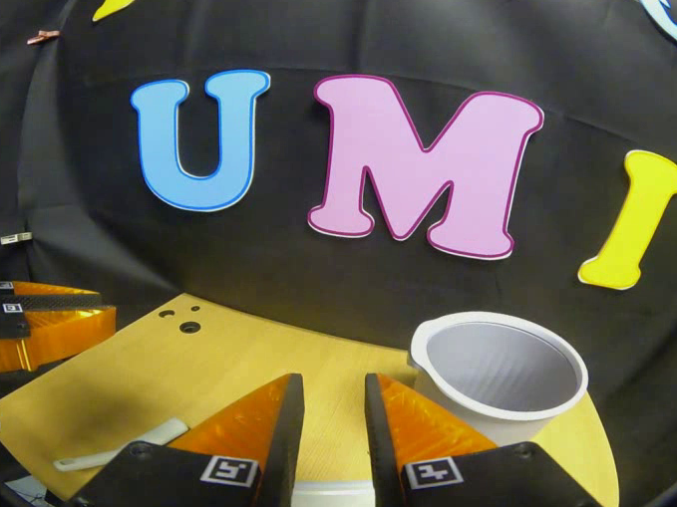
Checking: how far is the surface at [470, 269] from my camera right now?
519mm
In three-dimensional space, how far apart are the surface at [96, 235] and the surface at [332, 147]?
697mm
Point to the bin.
[501, 373]
